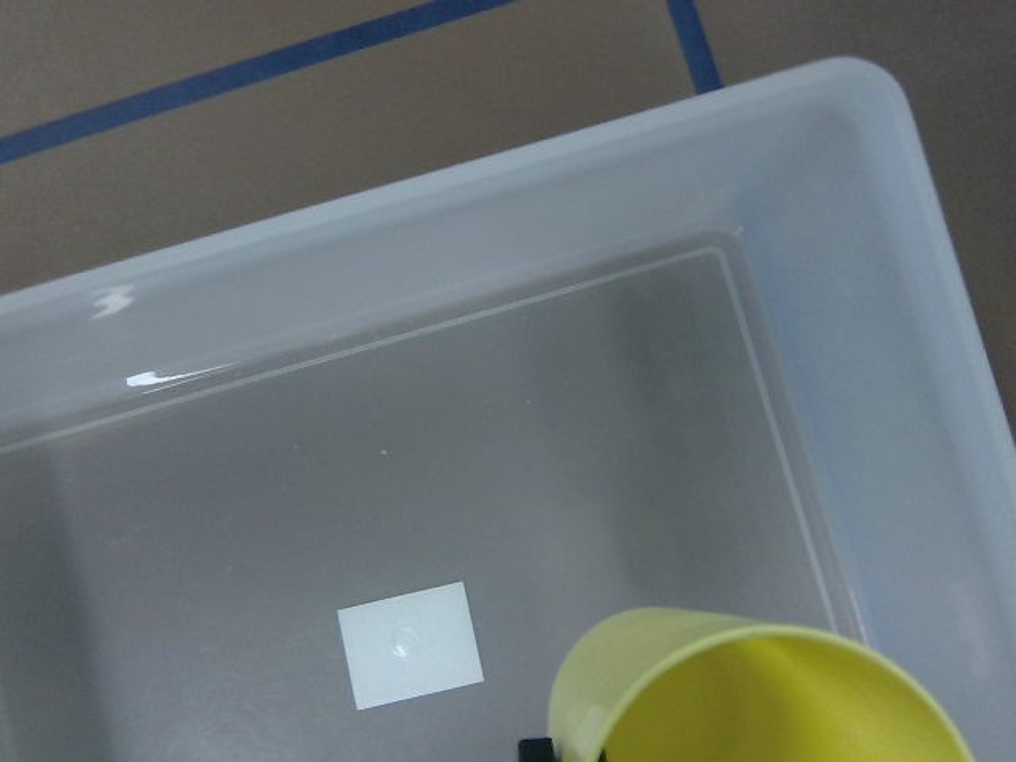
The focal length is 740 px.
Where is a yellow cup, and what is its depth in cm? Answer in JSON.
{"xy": [762, 689], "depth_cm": 20.6}
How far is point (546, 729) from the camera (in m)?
0.254
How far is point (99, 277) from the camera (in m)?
0.167
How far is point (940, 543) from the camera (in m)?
0.198
